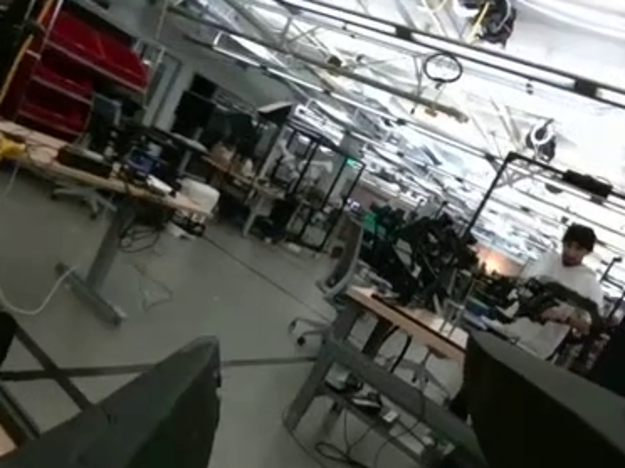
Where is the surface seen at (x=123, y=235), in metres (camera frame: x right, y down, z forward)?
(-1.110, 0.011, 3.107)

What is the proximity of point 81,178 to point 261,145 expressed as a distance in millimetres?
3137

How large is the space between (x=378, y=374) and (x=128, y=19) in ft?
14.895

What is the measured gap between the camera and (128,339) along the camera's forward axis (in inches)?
112.36

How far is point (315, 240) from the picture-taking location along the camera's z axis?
551.2 cm

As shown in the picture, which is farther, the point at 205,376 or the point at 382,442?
the point at 382,442

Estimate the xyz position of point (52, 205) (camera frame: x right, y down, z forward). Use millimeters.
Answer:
(-2207, -242, 4471)

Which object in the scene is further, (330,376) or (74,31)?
(74,31)

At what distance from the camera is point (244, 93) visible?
5.582 m

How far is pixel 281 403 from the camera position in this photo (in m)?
3.044

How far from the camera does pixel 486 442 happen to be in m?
0.094

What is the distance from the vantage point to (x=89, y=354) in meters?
2.505

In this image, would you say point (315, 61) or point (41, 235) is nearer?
point (41, 235)

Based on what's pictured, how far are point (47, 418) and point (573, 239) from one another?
2.689 m

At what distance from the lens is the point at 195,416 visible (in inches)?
3.27

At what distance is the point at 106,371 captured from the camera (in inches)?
96.46

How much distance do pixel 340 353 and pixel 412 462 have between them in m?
0.797

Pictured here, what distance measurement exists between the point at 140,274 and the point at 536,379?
4054mm

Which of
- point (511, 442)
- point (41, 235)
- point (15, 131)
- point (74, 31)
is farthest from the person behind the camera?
point (74, 31)

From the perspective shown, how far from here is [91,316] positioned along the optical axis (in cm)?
290.8

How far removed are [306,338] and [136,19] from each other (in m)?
3.662

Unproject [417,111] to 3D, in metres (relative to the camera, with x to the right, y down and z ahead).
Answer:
(1.002, -1.173, 5.298)

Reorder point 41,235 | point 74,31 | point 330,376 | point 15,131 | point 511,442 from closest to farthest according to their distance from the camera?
1. point 511,442
2. point 15,131
3. point 330,376
4. point 41,235
5. point 74,31
